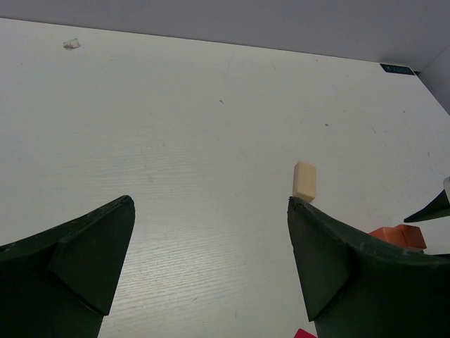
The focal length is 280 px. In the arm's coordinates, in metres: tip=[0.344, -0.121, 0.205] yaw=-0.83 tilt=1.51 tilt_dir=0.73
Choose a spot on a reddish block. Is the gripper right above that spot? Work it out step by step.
Reddish block: pixel (413, 236)
Where the gripper would land: (166, 286)
Error right in the picture: about 0.300 m
Error up in the picture: about 0.067 m
Picture right, in the arm's axes = (cos(yaw), sin(yaw)) = (cos(-0.83), sin(-0.83)) = (0.675, -0.738)
Picture up, in the arm's axes = (-sin(yaw), cos(yaw)) = (0.738, 0.675)
Move = error right * picture right + error up * picture up = 0.300 * (0.675, -0.738) + 0.067 * (0.738, 0.675) = (0.252, -0.176) m
New position = tip + move = (0.344, -0.121) + (0.252, -0.176) = (0.596, -0.297) m
Distance to move = sqrt(0.252^2 + (-0.176)^2) = 0.307 m
Lined up (within 0.02 m)? 0.307 >= 0.02, so no
